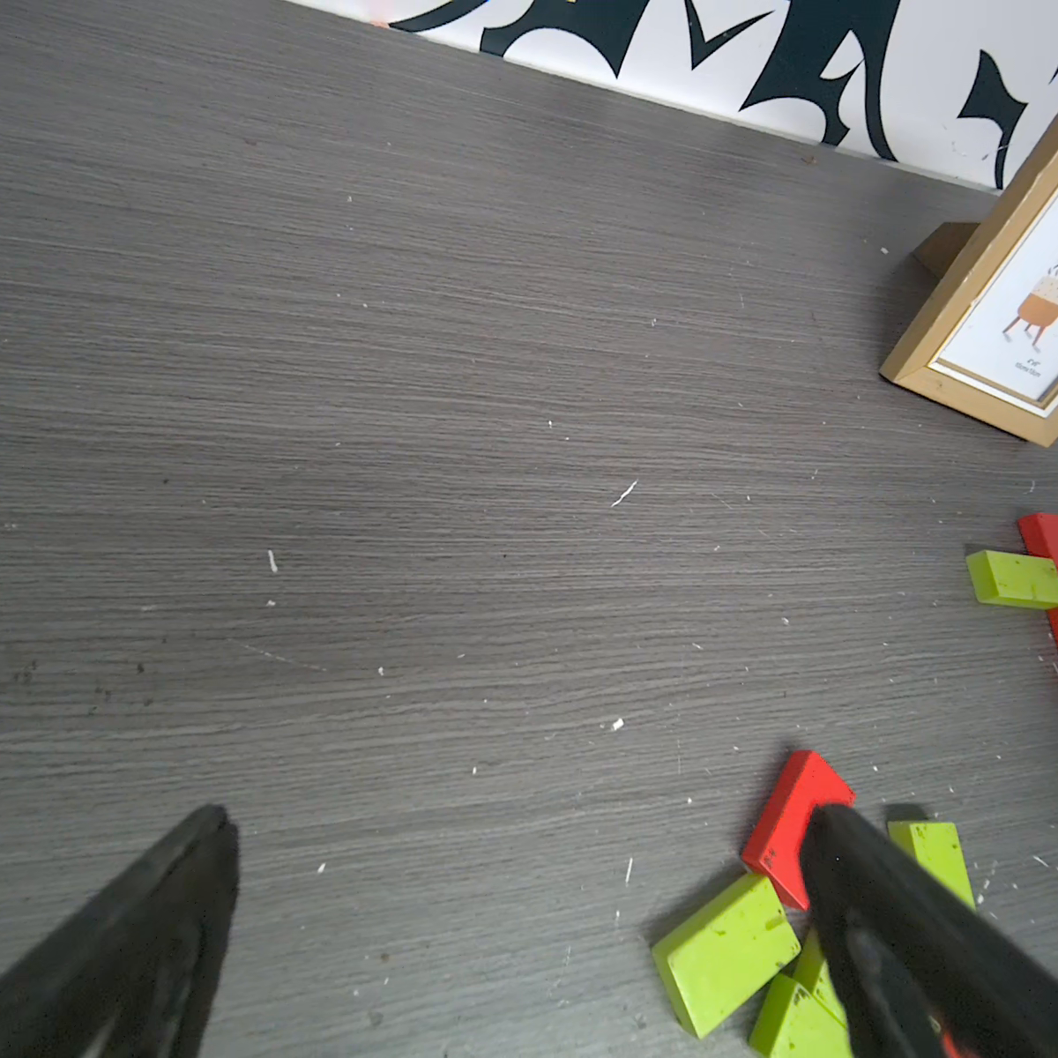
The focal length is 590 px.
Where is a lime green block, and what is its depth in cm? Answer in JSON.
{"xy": [733, 945], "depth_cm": 24.8}
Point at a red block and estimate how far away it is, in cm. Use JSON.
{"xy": [808, 784], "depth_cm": 28.4}
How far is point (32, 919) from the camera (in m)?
0.202
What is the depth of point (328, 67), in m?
0.404
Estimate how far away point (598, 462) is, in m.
0.339
